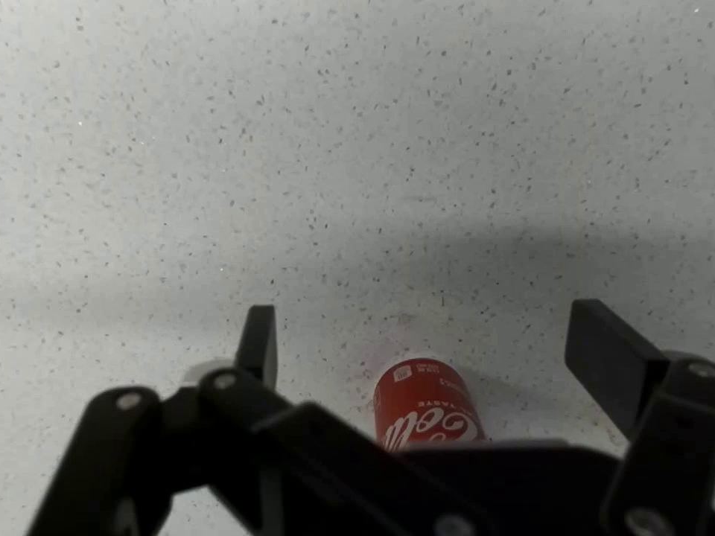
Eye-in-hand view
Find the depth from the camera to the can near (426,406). It's roughly 26.7 cm from the lens.
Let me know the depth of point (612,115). Estimated at 28.8 cm.
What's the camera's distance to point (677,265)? Somewhere near 31.4 cm.
